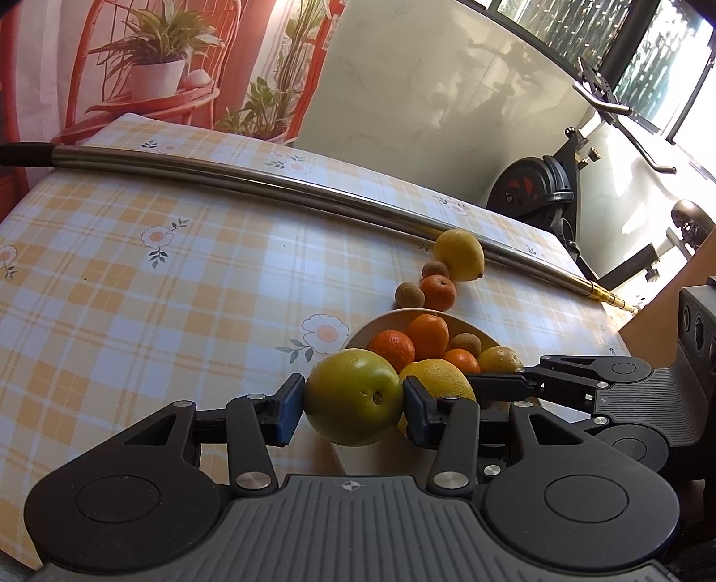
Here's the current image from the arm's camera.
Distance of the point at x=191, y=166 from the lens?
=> 0.32 m
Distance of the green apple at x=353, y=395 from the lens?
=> 0.13 m
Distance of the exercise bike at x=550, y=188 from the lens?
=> 1.10 m
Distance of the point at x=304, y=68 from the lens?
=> 0.91 m
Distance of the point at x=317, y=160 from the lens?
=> 0.47 m
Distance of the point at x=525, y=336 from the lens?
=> 0.36 m
